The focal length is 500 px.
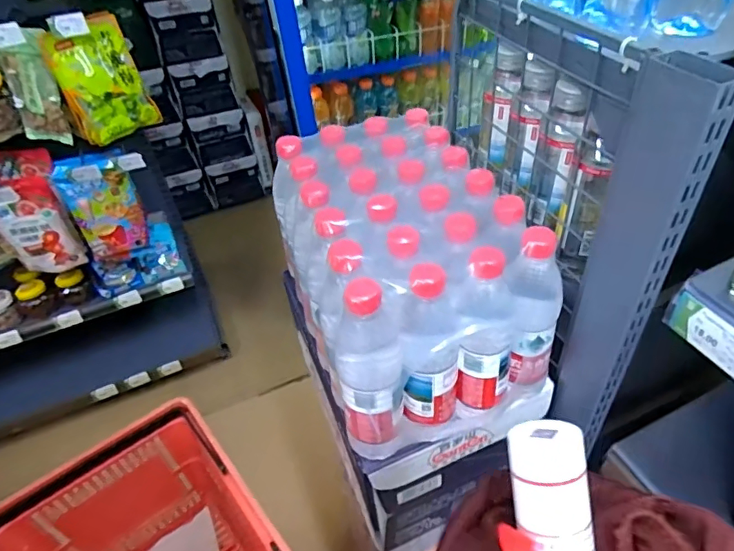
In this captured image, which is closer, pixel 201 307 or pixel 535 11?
pixel 535 11

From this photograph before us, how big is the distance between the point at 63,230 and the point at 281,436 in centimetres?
94.9

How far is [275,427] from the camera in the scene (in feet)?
6.05

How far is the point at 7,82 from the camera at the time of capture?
4.299ft

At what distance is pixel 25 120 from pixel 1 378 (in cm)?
86.6

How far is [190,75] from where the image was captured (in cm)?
229.0

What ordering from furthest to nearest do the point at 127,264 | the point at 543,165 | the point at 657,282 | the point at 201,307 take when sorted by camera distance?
1. the point at 201,307
2. the point at 127,264
3. the point at 543,165
4. the point at 657,282

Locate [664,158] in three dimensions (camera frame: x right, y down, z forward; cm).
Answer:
(22.6, -8.9, 36.3)

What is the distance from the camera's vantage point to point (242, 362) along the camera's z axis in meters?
1.93

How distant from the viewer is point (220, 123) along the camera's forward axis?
2.43 metres

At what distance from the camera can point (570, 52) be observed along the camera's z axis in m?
0.44

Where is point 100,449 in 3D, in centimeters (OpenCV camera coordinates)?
(-42.0, 27.6, 84.5)

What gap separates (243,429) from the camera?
5.982 feet

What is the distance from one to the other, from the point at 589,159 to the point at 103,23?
1.21m

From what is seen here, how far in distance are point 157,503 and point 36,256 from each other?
2.751ft

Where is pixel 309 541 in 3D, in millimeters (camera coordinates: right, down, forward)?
(-190, 900, 1734)

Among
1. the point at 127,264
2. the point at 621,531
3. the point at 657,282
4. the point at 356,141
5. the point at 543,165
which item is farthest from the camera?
the point at 127,264

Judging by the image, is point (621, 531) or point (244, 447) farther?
point (244, 447)

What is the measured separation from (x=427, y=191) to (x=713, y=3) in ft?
1.03

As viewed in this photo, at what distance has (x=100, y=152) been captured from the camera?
1386 millimetres

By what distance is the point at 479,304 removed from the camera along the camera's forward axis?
47.2cm

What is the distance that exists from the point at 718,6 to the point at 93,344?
1922mm
